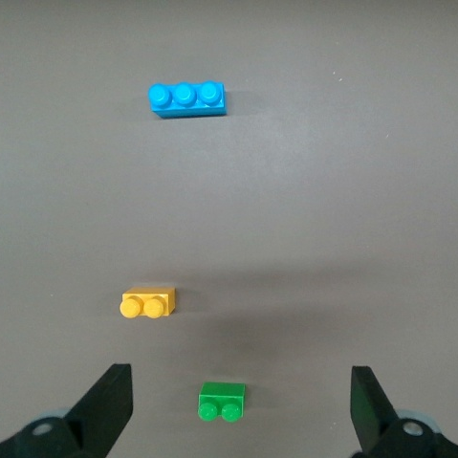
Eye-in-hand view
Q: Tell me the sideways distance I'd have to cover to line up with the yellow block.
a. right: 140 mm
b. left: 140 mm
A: b
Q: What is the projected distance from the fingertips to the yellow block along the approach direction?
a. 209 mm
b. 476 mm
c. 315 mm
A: c
